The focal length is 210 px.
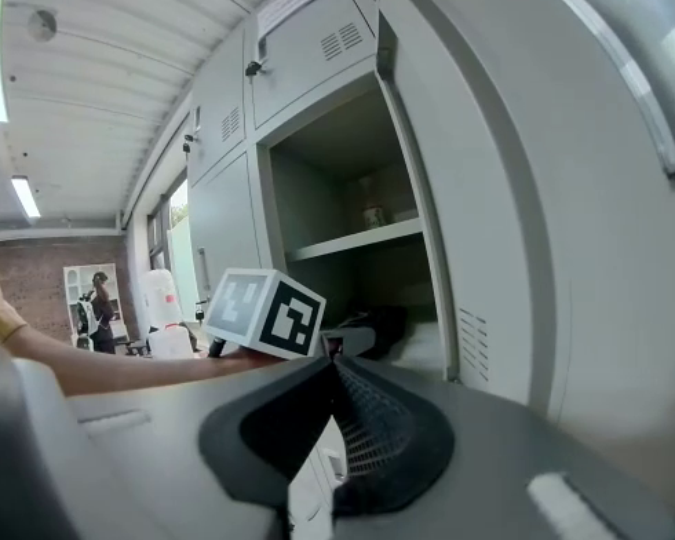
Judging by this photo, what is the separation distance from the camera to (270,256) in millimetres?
334

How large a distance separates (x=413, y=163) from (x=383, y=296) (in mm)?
490

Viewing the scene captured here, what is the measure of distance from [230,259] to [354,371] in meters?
0.38

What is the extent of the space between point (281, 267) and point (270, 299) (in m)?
0.19

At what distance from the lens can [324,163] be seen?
48.0 centimetres

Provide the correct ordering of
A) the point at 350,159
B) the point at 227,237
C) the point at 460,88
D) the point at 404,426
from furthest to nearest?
the point at 350,159 > the point at 227,237 > the point at 460,88 > the point at 404,426

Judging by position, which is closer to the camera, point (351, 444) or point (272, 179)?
point (351, 444)

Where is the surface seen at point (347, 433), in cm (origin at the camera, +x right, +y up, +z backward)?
(0.5, -8.2, -9.1)

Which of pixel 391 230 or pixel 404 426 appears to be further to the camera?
pixel 391 230

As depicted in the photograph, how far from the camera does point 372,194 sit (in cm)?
60.3

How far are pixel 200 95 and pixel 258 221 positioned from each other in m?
0.53

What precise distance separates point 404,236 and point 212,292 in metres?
0.43

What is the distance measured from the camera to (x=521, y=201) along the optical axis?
0.243ft

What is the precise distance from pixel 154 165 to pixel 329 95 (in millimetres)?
2863

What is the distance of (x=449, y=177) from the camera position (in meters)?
0.15

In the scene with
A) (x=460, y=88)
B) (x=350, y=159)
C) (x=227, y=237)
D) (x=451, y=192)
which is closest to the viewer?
(x=460, y=88)

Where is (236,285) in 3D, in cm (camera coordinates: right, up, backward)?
(-9.1, -1.5, -17.6)

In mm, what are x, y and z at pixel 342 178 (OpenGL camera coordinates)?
(16, 281, -601)

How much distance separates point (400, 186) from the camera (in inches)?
22.23

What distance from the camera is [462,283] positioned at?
18.3 centimetres

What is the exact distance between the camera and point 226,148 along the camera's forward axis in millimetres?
371

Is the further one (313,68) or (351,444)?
(313,68)

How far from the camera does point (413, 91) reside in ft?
0.53
